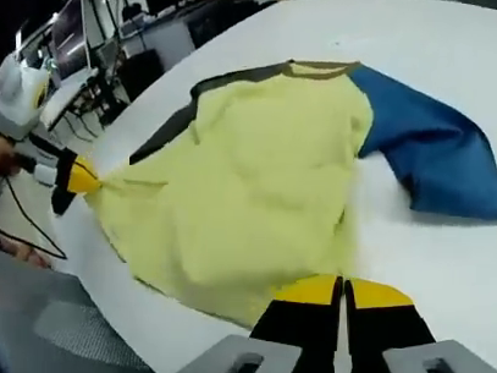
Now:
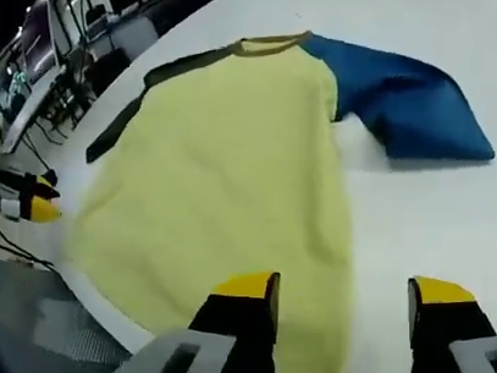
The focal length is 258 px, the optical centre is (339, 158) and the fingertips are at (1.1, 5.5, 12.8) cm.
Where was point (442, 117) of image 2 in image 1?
[469, 172]
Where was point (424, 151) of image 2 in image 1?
[448, 207]
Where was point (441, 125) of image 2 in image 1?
[466, 180]
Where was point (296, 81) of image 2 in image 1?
[338, 110]
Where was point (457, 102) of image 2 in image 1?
[485, 158]
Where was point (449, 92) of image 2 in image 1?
[479, 147]
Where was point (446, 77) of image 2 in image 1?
[477, 130]
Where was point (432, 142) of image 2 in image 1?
[456, 196]
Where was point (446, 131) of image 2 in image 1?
[470, 187]
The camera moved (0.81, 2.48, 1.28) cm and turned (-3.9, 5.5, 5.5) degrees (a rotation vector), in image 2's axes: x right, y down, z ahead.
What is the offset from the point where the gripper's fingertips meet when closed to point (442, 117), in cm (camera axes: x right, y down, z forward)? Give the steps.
Match in image 1: (469, 172)
Lens distortion: too large to triangulate
Depth ≈ 22.4 cm
Right of the camera ≈ 9.6 cm
Down from the camera ≈ -3.8 cm
Offset = (right, down, depth) - fingertips = (9.6, -3.8, 22.4) - (1.1, 5.5, 12.8) = (8.5, -9.3, 9.6) cm
Would closing now pinch that exact spot? no
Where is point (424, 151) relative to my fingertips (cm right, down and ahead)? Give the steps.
Match in image 1: (448, 207)
Lens distortion: too large to triangulate
Depth ≈ 21.1 cm
Right of the camera ≈ 7.2 cm
Down from the camera ≈ -0.6 cm
Offset = (right, down, depth) - fingertips = (7.2, -0.6, 21.1) - (1.1, 5.5, 12.8) = (6.1, -6.1, 8.3) cm
Would closing now pinch that exact spot? no
